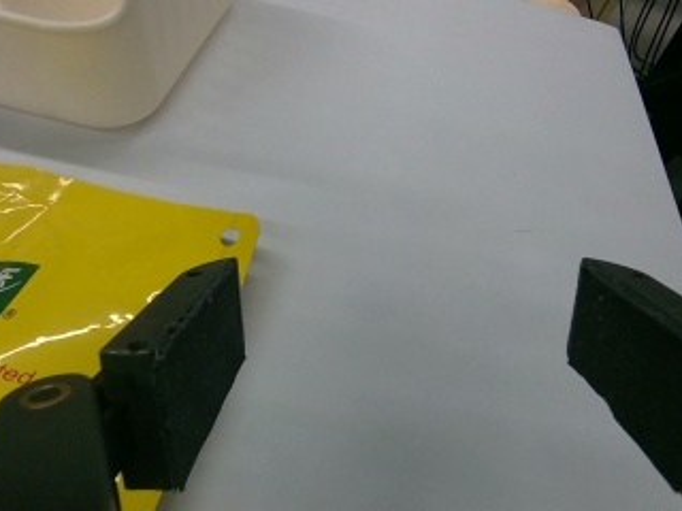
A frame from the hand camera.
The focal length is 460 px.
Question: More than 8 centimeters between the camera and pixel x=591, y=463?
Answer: yes

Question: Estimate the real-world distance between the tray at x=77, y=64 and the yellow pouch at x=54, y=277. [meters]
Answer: Estimated: 0.071 meters.

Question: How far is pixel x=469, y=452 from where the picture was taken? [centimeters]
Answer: That's 13.5 centimeters.

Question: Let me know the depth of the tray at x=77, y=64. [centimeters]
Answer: The depth is 15.6 centimeters.

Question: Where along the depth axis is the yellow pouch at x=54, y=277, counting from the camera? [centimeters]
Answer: The depth is 14.1 centimeters.

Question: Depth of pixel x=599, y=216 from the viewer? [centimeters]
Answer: About 19.9 centimeters.

